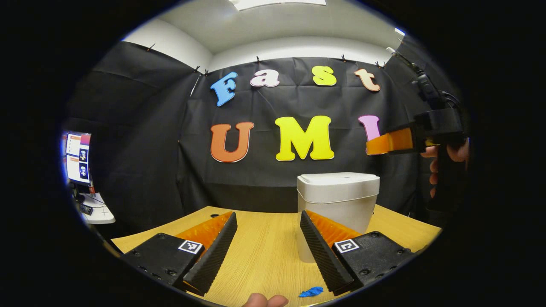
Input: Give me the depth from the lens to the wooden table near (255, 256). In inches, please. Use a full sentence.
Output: From the viewpoint of this photo, the wooden table near (255, 256) is 12.2 inches away.
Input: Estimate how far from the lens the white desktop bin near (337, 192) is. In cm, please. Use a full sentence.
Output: The white desktop bin near (337, 192) appears at a camera distance of 23.3 centimetres.
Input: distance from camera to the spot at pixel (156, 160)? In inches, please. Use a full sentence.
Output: The distance from the camera to the spot at pixel (156, 160) is 24.6 inches.
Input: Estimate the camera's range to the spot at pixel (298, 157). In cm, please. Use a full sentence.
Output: Measured from the camera, the spot at pixel (298, 157) is 75.9 centimetres away.
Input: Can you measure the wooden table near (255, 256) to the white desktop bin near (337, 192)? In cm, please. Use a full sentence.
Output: The straight-line distance between the wooden table near (255, 256) and the white desktop bin near (337, 192) is 33.0 centimetres.
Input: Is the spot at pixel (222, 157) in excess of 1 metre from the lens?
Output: nope
